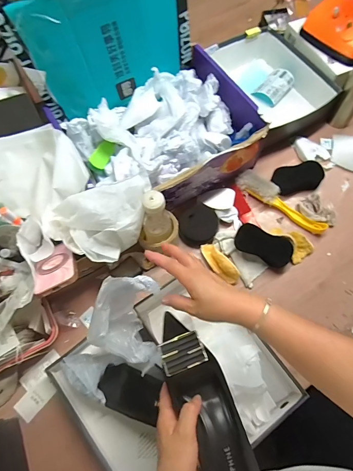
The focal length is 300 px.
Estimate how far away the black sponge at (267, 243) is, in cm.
66.3
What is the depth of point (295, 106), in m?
0.770
